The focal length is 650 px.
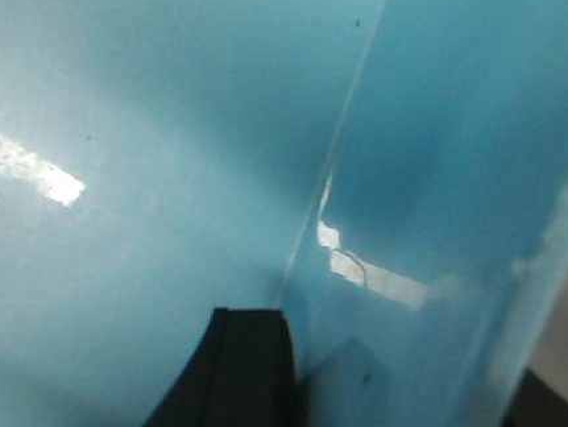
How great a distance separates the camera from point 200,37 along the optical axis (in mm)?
134

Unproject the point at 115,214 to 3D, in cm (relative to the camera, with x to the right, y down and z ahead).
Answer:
(-3.5, 0.0, 13.9)

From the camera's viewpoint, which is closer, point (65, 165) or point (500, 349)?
point (500, 349)

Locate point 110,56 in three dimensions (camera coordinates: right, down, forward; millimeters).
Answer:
(-35, -32, 133)

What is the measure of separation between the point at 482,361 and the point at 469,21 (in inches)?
2.00

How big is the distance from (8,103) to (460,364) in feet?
0.345

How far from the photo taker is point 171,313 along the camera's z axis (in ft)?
0.472

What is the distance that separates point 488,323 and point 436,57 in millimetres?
49

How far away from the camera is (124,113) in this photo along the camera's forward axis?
13.5cm

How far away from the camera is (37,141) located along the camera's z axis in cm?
13.4

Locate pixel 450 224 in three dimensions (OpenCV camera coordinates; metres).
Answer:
(0.020, 0.001, 0.078)

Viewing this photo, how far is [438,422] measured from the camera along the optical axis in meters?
0.066

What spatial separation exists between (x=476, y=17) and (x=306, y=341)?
0.059 metres

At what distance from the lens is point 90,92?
0.134 m

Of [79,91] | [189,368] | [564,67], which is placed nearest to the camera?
[564,67]

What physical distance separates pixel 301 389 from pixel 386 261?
0.025 m

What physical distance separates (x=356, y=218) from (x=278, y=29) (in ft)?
0.151

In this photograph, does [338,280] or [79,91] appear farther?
[79,91]

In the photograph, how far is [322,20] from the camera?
136 mm

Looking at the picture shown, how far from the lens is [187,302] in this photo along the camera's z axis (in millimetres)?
144

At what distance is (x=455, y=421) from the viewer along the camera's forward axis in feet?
0.213

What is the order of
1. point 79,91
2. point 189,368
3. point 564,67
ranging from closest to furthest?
point 564,67
point 189,368
point 79,91

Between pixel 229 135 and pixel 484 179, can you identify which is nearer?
pixel 484 179
